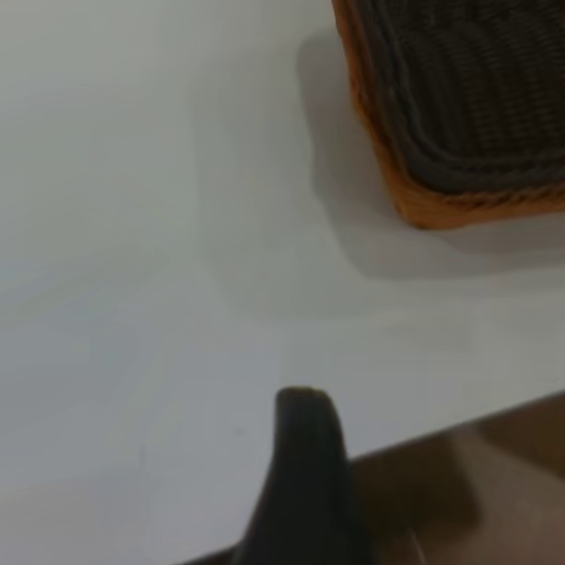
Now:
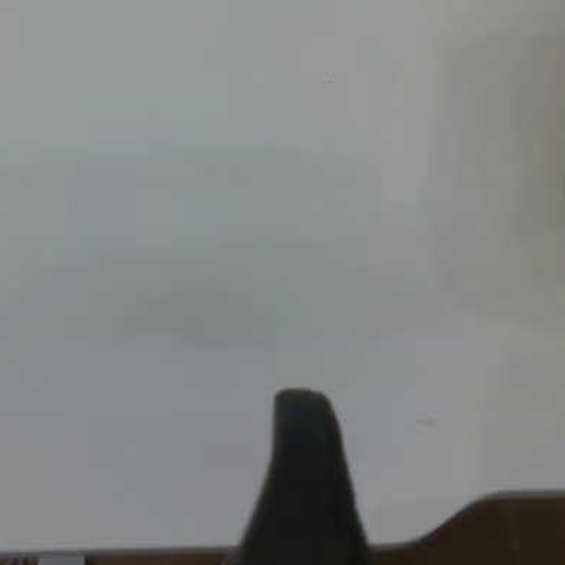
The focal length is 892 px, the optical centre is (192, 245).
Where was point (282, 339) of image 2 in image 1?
[100, 393]
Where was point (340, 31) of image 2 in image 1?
[85, 84]
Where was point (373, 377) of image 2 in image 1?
[186, 404]
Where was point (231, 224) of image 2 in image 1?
[28, 297]
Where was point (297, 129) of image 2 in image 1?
[67, 189]
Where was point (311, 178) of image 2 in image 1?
[92, 234]
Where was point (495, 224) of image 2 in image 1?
[259, 235]
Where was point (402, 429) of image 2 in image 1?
[220, 444]
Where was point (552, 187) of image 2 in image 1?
[299, 189]
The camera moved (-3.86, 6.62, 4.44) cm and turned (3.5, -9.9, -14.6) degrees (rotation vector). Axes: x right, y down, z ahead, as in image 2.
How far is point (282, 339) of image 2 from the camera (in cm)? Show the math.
In image 1: (100, 393)
Lens distortion: small
Without the rotation = (100, 393) rotated by (-3.5, 9.9, 14.6) degrees = (211, 439)
Disparity in y = 439 − 339 = 100 px
Pixels from centre = 439 − 245 = 194 px
Depth = (focal length × move down − pixels from centre × move ahead) / disparity = (892 × 6.62 − 194 × 4.44) / 100 = (5905.04 − 861.36) / 100 = 5043.68 / 100 = 50.4 cm
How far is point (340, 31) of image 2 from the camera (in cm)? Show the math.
In image 1: (85, 84)
Lens distortion: small
Without the rotation = (85, 84) rotated by (-3.5, 9.9, 14.6) degrees = (275, 138)
Disparity in y = 138 − 31 = 107 px
Pixels from centre = 138 − 245 = -107 px
Depth = (focal length × move down − pixels from centre × move ahead) / disparity = (892 × 6.62 − (-107) × 4.44) / 107 = (5905.04 − (-475.08)) / 107 = 6380.12 / 107 = 59.6 cm
